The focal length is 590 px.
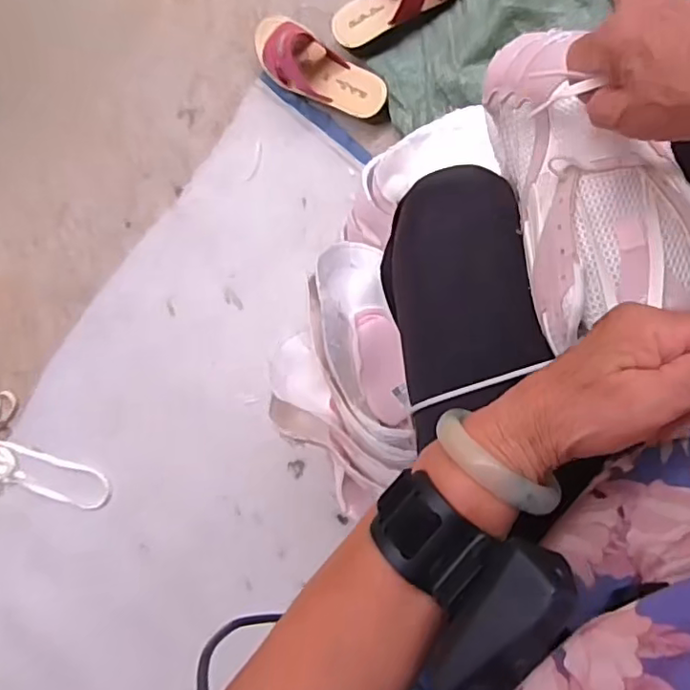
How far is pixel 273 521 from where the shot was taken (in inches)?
35.24

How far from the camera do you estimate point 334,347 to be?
0.584 meters

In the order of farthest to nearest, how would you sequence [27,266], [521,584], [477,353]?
[27,266] → [477,353] → [521,584]

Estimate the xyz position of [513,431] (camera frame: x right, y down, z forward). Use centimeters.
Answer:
(7.6, 3.7, 25.2)

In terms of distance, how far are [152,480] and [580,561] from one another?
77.7cm

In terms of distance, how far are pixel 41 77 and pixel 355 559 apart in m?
1.035

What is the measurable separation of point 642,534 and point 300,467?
0.626 meters

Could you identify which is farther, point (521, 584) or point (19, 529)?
point (19, 529)

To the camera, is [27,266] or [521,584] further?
[27,266]

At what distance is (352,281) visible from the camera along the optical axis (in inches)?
25.27

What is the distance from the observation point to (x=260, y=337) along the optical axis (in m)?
0.875

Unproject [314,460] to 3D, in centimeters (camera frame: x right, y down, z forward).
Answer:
(-2.8, 15.4, 86.4)

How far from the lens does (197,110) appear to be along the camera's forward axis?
91.5 centimetres

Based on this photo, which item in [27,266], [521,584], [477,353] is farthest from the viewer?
[27,266]

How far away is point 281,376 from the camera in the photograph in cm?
61.9

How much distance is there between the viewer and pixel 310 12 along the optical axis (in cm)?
85.6

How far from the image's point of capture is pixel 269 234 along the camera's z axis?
85.2cm

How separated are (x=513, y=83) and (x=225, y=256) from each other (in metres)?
0.578

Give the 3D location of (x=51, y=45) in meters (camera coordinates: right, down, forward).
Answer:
(-0.446, -0.482, 1.016)

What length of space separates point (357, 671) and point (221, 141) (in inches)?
31.33

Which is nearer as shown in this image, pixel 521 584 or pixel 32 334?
pixel 521 584

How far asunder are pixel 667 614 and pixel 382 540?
0.123m

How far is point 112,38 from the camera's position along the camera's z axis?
3.157 feet
